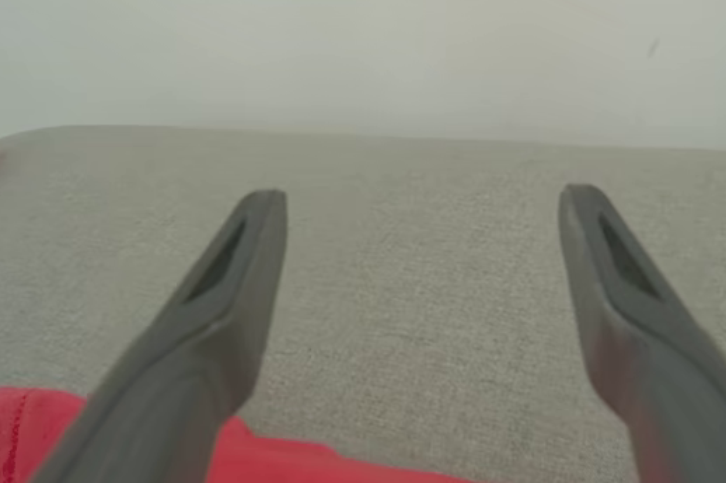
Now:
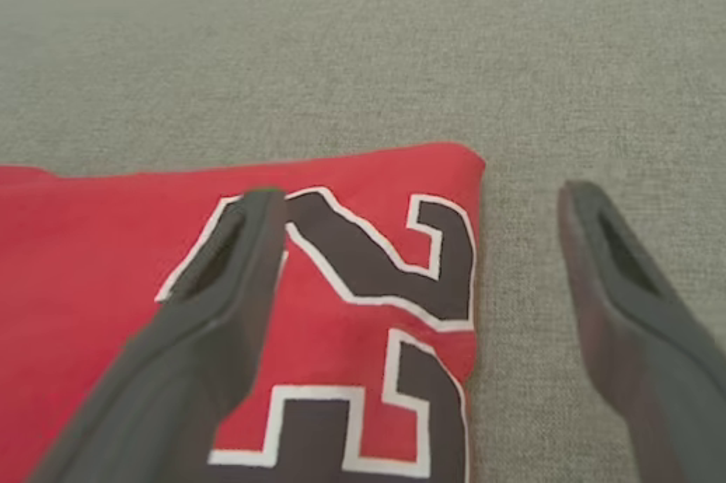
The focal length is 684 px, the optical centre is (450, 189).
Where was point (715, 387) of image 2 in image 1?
on the gripper
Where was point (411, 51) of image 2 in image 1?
hidden
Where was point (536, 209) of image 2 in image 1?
out of view
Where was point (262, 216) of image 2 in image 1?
on the gripper
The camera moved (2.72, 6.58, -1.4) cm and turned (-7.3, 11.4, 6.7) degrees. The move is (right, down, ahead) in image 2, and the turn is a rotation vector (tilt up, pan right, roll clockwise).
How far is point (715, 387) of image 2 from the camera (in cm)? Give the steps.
Same point in image 1: it moves with the camera, so can't triangulate
Depth ≈ 7.4 cm
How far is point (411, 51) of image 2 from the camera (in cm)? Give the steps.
Same point in image 1: hidden, so can't triangulate
Depth ≈ 29.4 cm
